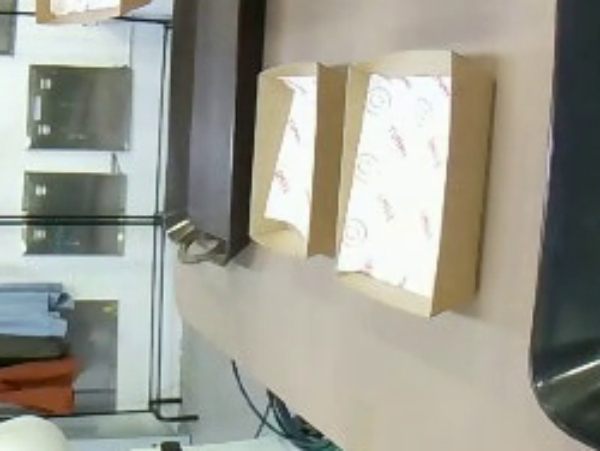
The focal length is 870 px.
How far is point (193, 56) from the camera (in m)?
1.00
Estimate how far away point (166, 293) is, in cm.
426.9
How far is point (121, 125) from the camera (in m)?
4.07
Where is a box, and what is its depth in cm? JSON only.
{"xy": [471, 106], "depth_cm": 44.3}
